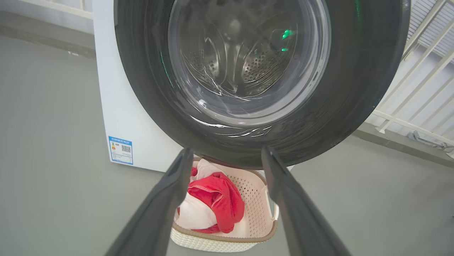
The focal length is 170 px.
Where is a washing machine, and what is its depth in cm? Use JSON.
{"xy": [235, 75], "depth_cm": 46.2}
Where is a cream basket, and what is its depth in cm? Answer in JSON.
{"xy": [254, 230], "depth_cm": 53.8}
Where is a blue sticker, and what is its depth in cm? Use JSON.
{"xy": [120, 145], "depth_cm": 57.2}
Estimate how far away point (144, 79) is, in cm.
39.5
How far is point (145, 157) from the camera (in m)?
0.602
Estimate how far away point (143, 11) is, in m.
0.328
